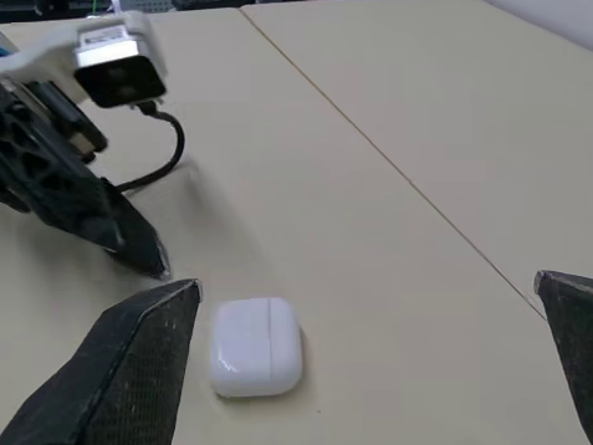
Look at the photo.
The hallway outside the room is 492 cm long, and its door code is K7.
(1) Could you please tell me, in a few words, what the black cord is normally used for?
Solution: Carrying power or data
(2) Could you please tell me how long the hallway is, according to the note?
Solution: The hallway is 492 cm long.
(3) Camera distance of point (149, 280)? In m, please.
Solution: 0.268 m
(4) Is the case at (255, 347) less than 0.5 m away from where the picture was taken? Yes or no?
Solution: yes
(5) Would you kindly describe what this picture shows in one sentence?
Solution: A small, glossy white case with rounded corners, like one for wireless earbuds, sits on a cream-coloured tabletop between dark gripper fingers, with another dark gripper-like device and a cable at the left.
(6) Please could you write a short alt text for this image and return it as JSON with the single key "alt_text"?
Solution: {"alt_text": "Small white rounded case on a pale tabletop, seen between dark gripper fingers"}
